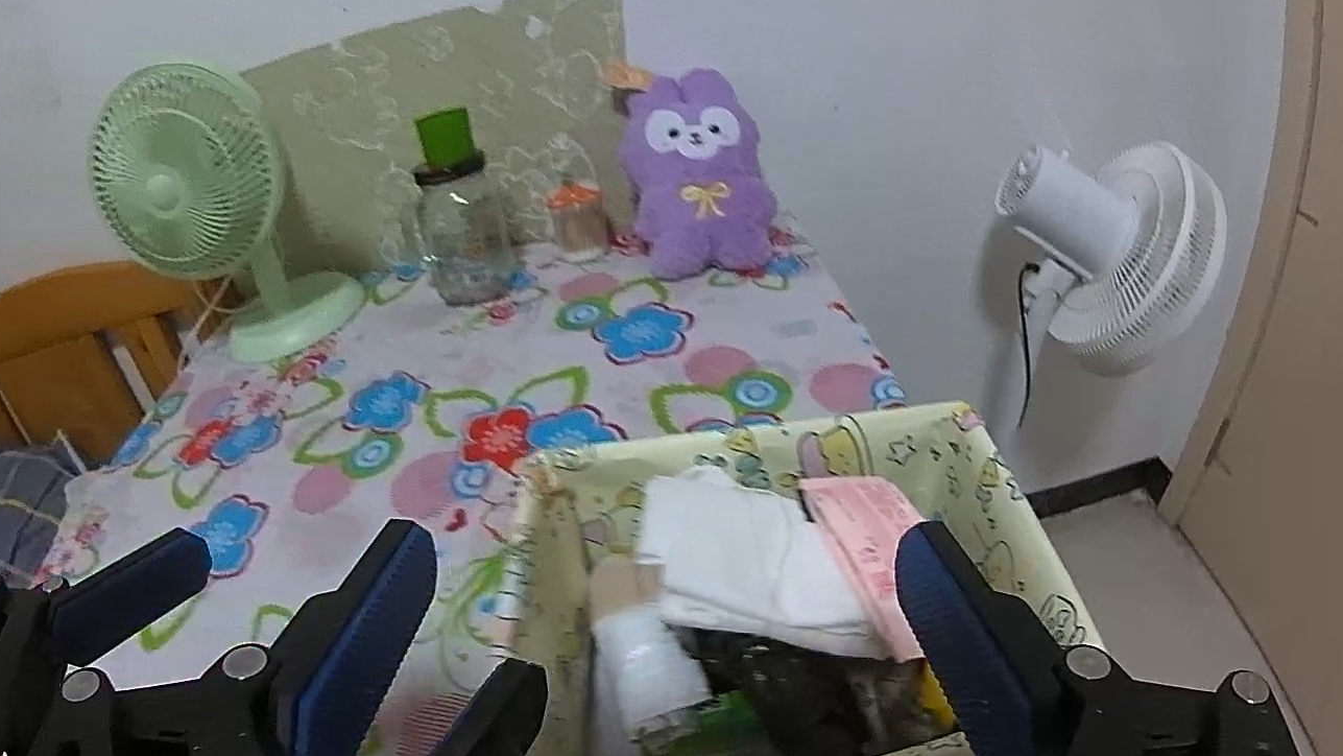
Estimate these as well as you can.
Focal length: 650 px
Query: Looking at the purple plush toy @ <689, 140>, how wide is it, in m?
Result: 0.122 metres
Query: Distance of the mint green fan @ <185, 149> relative to the purple plush toy @ <689, 140>, in m?
Result: 0.468 metres
